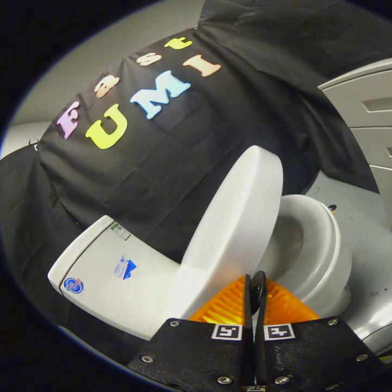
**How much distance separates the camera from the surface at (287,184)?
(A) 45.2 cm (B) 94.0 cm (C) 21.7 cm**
(B)

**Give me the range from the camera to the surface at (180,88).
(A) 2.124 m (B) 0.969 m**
(B)

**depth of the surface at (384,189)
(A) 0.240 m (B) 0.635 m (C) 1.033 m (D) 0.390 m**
(A)

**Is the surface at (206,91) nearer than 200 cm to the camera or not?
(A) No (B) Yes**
(B)

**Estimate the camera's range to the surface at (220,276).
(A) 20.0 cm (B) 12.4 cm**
(B)

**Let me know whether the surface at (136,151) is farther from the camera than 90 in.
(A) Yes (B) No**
(B)

